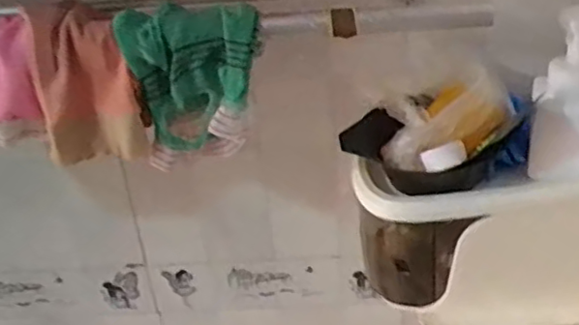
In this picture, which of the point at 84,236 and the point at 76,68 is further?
the point at 84,236

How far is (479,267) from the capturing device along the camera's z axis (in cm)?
52.5

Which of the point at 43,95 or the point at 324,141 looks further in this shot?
the point at 324,141

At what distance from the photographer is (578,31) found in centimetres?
46.8

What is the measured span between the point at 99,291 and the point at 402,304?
1.188ft

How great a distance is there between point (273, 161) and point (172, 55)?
0.21 metres

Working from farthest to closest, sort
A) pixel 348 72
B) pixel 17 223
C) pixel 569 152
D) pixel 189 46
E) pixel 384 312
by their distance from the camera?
pixel 384 312 → pixel 17 223 → pixel 348 72 → pixel 569 152 → pixel 189 46

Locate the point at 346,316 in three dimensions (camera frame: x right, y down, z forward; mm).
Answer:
(68, 184, 751)

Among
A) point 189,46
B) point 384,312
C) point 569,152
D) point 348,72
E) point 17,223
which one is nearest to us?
point 189,46

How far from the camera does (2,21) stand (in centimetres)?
45.4

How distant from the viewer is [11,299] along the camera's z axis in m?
0.74

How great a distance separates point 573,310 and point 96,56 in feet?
1.44

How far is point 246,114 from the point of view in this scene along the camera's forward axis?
0.45m

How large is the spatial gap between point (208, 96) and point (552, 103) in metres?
0.26

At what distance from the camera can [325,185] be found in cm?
66.2

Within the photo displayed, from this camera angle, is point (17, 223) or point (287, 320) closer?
point (17, 223)

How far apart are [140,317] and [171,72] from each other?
410 millimetres

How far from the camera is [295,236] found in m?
0.70

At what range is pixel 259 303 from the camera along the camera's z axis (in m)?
0.75

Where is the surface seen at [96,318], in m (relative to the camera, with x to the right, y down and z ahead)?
(-0.229, 0.186, 0.757)

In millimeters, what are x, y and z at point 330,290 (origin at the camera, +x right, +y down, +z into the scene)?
(48, 149, 732)

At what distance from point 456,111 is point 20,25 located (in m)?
0.33

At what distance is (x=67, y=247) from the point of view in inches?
26.91
